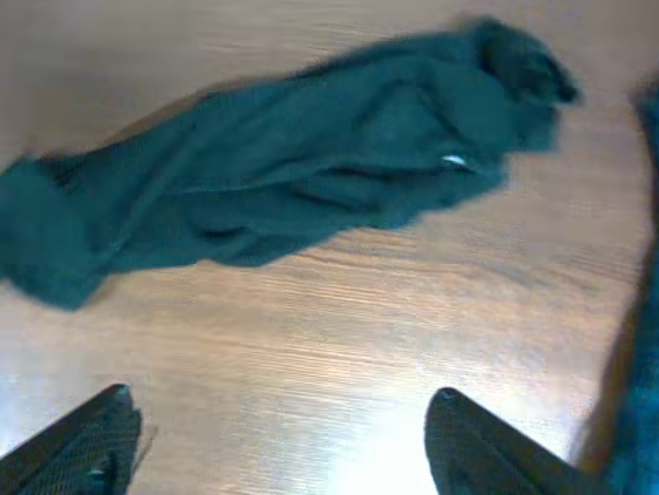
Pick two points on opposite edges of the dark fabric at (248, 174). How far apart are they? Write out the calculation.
Real span: about 13.6 cm
Opposite edges: (224, 92), (274, 258)
Span in the image = sqrt((274 - 224)^2 + (258 - 92)^2) = 173 px
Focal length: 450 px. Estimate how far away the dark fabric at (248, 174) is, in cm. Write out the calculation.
Distance = focal length * real span / span in the image = 450 * 13.6 / 173 = 35.4 cm
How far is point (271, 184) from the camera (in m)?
0.342
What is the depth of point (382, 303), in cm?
34.5
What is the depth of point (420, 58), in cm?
34.5
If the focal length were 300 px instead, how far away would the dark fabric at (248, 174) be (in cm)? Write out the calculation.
Distance = focal length * real span / span in the image = 300 * 13.6 / 173 = 23.6 cm
